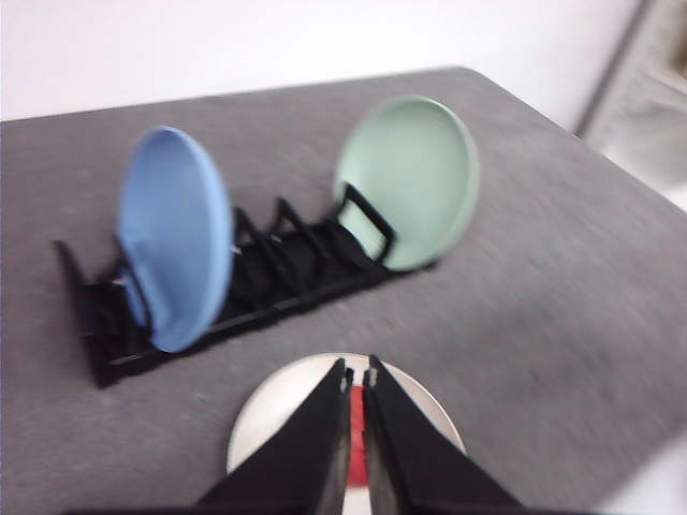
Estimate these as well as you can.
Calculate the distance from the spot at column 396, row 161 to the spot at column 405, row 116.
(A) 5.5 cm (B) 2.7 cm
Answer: (A) 5.5 cm
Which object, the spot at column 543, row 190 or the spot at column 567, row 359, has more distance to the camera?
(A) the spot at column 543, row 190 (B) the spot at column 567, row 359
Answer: (A) the spot at column 543, row 190
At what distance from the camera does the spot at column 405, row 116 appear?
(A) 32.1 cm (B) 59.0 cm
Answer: (B) 59.0 cm
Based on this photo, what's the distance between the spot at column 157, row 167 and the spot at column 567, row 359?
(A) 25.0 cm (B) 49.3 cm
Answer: (B) 49.3 cm
